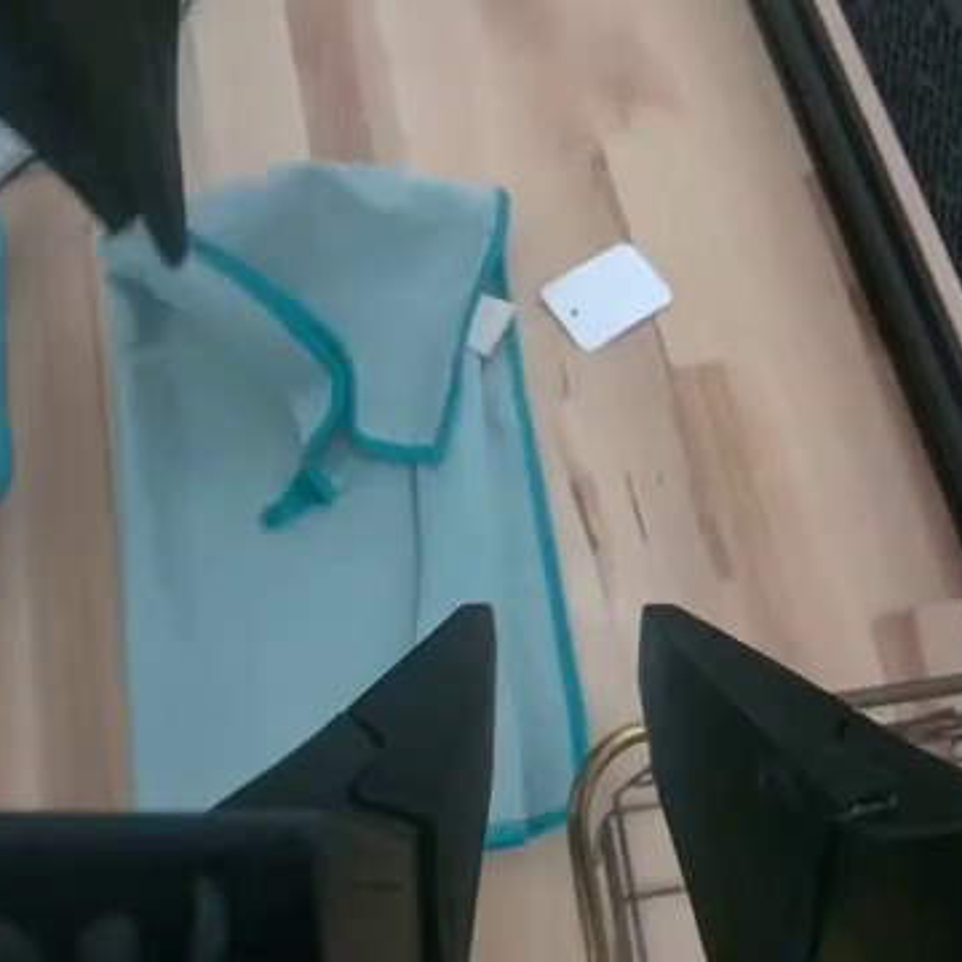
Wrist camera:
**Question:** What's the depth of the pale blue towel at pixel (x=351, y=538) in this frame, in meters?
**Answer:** 0.332 m

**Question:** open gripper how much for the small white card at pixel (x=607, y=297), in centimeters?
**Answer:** 3.6 cm

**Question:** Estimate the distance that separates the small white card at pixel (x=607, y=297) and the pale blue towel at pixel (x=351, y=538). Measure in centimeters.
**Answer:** 15.0 cm

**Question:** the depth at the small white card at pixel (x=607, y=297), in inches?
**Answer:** 14.6 in

